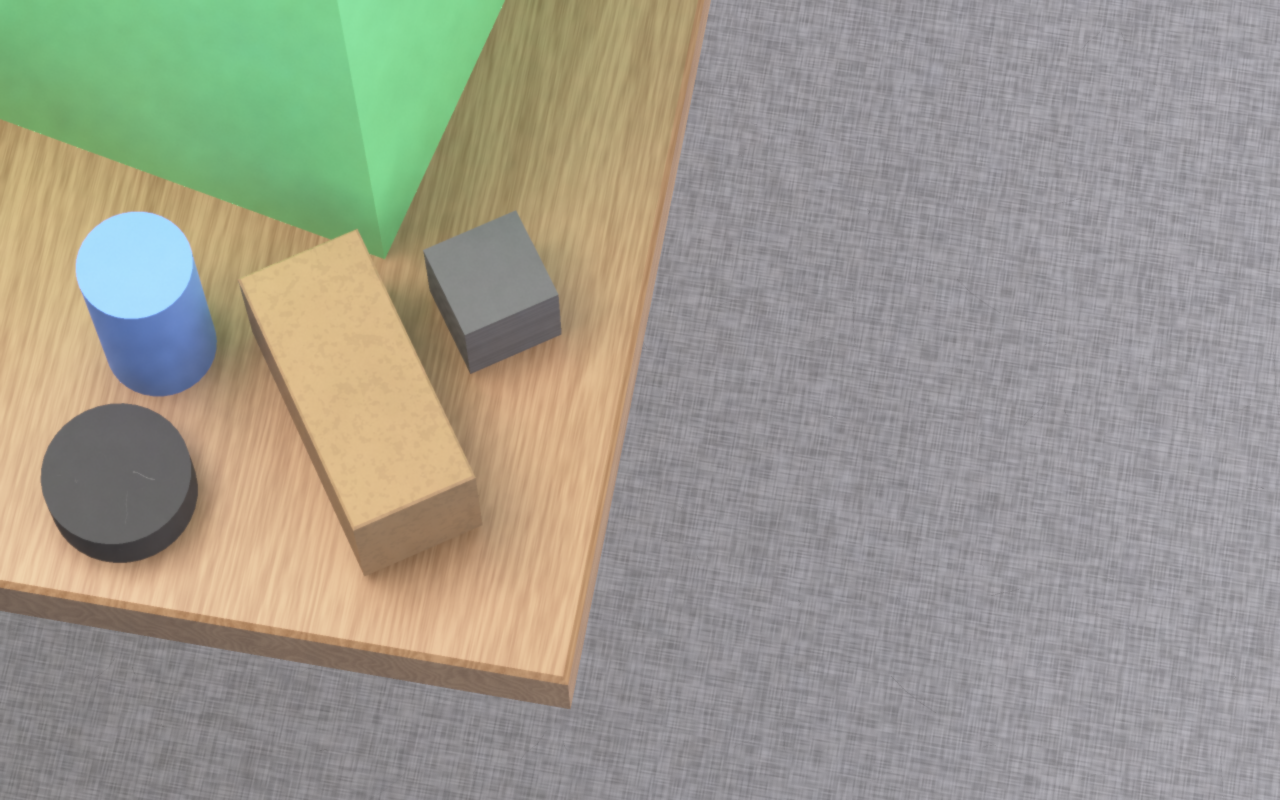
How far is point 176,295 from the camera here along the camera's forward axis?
118.1 cm

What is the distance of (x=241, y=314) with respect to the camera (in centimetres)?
125.0

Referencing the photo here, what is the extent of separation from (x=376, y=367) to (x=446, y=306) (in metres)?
0.043

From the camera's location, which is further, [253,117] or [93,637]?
[93,637]

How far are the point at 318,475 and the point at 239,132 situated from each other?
0.376 feet

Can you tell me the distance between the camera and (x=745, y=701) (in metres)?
1.877

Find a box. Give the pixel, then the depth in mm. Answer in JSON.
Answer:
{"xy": [361, 402], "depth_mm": 1189}

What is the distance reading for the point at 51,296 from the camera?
4.110 feet

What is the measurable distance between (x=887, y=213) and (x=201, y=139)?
80.1 cm

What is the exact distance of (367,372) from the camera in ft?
3.913

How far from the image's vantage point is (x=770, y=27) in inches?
79.43

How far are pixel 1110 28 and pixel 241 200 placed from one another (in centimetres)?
85.9

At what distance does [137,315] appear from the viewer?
1.179 metres

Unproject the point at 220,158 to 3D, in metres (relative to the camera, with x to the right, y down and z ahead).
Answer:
(-0.137, -0.079, 1.232)

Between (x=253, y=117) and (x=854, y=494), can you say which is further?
(x=854, y=494)

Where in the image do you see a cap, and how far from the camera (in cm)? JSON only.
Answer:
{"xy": [119, 483], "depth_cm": 120.8}

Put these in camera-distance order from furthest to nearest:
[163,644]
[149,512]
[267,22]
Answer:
1. [163,644]
2. [149,512]
3. [267,22]

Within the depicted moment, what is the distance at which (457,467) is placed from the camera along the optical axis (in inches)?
46.46

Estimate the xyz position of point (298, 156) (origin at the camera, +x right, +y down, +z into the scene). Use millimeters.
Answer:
(-109, -78, 1204)
